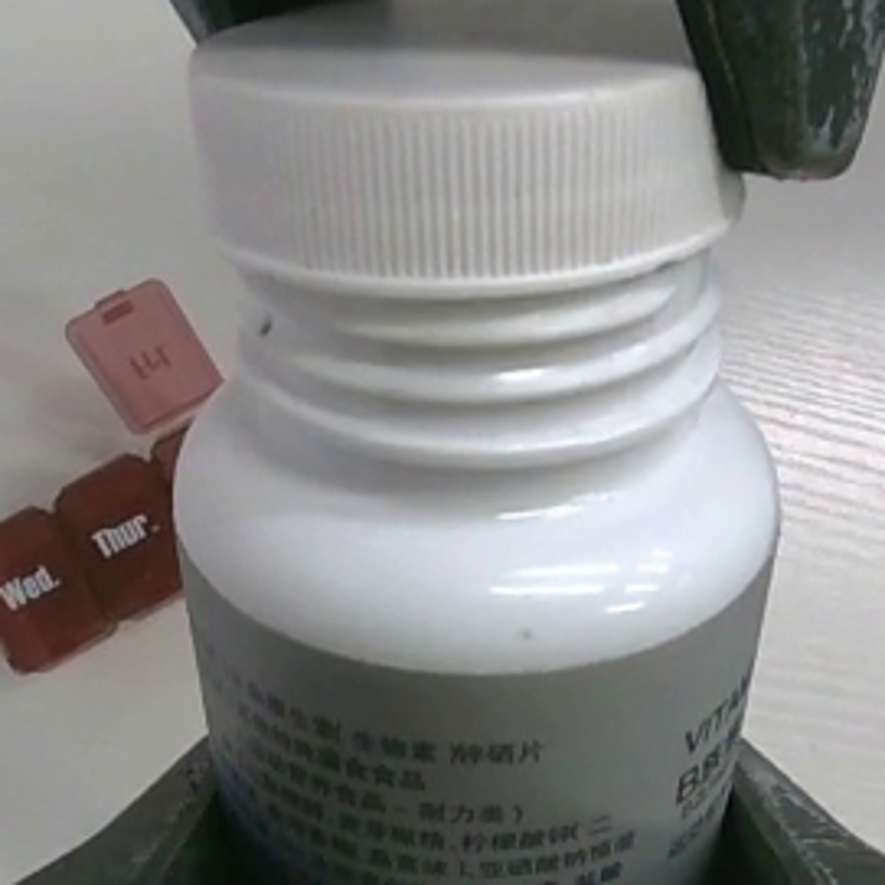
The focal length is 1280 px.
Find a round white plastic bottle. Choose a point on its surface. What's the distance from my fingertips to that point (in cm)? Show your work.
Where the fingertips would meet: at (485, 763), depth: about 14.9 cm
Round white plastic bottle: at (478, 504), depth: about 9.0 cm
Forward = object depth - fingertip depth = 9.0 - 14.9 = -5.9 cm
Right of the fingertips: about 0.0 cm
Down from the fingertips: about -2.5 cm
Straight-line distance = sqrt(forward^2 + right^2 + down^2) = sqrt((-5.9)^2 + 0.0^2 + (-2.5)^2) = 6.4 cm
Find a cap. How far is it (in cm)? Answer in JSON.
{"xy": [471, 142], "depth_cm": 7.6}
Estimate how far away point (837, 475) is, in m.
0.363
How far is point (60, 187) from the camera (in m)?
0.363
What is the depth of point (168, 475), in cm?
33.9
